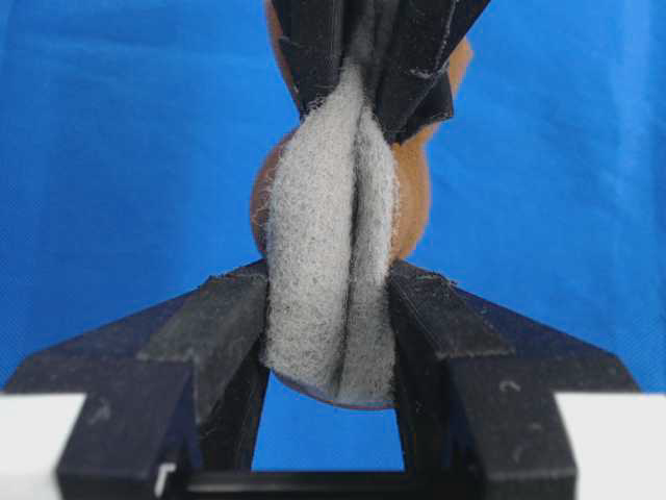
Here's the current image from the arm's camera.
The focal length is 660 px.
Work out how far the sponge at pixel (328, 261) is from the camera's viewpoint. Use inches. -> 4.8
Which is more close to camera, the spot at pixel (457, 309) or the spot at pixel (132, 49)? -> spot at pixel (457, 309)
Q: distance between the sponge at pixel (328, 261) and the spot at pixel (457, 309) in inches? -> 1.1
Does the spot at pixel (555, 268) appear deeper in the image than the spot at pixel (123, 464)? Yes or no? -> Yes
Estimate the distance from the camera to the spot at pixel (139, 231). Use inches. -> 10.2
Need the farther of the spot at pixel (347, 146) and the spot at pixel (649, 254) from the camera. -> spot at pixel (649, 254)
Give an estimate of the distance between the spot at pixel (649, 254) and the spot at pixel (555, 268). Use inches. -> 1.4
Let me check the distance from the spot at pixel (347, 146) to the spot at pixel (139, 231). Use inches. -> 6.1
